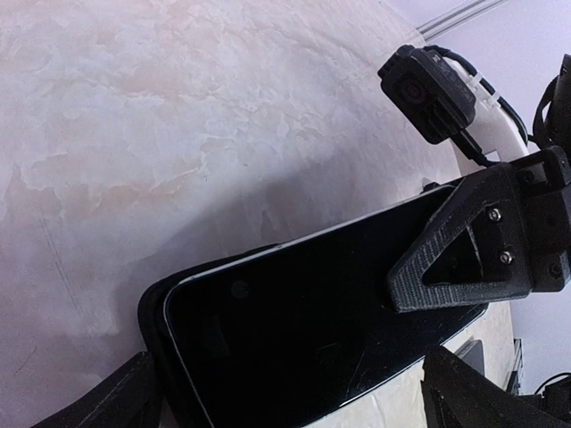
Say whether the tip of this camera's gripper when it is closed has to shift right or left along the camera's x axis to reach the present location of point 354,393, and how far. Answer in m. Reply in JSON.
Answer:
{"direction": "right", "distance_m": 0.026}

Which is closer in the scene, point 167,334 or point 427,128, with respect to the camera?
point 167,334

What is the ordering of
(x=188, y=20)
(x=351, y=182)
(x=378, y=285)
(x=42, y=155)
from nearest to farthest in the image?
(x=42, y=155) → (x=378, y=285) → (x=188, y=20) → (x=351, y=182)

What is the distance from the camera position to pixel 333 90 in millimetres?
226

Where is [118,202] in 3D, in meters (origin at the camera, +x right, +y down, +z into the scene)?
(-0.062, -0.004, 0.106)

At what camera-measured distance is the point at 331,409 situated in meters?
0.10

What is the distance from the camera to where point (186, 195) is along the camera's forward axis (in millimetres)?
126

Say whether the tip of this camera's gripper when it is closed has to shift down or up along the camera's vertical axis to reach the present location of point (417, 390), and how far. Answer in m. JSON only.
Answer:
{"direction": "down", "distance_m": 0.086}

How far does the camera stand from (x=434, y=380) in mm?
85

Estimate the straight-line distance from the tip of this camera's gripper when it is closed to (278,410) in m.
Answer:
0.02

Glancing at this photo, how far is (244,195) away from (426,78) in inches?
4.23

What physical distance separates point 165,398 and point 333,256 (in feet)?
0.27

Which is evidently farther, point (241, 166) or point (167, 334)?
point (241, 166)

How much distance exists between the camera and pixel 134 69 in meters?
0.12

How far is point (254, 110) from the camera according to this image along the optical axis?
16.5 centimetres

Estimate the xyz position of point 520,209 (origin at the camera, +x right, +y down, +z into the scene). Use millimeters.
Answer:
(112, -2, 122)

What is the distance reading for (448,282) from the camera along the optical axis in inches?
4.97

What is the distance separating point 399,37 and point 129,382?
521 mm

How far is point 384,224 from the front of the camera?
12.6cm

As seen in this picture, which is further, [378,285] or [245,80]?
[245,80]

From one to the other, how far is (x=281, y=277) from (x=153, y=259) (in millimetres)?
48

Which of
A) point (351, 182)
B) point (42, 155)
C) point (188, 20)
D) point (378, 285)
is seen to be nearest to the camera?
point (42, 155)

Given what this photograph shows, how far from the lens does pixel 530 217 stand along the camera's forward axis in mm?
120

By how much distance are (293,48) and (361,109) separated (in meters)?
0.08

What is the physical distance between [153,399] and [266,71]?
179 mm

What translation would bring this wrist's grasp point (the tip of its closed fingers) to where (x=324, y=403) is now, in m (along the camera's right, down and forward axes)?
(0.013, 0.020, 0.010)

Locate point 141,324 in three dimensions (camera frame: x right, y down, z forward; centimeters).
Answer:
(-5.1, 3.8, 9.8)
